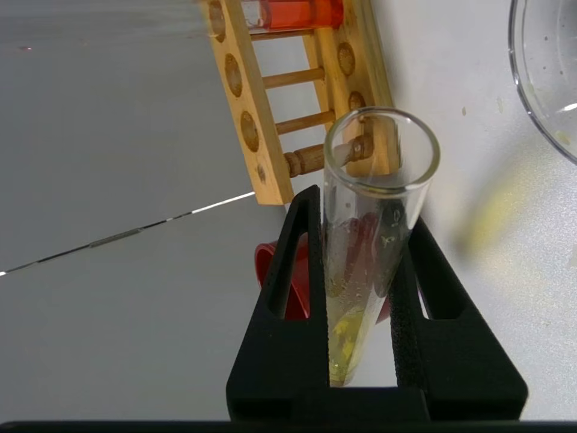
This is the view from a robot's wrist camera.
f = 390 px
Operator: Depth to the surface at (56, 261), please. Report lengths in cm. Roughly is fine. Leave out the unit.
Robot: 37
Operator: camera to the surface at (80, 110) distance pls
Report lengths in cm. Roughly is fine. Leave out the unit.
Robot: 37
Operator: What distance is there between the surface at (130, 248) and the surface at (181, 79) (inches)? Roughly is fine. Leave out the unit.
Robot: 7
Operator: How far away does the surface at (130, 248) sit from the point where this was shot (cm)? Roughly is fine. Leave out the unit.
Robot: 39
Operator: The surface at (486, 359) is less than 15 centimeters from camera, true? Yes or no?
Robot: yes
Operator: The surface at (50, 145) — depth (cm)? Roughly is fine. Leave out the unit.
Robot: 36
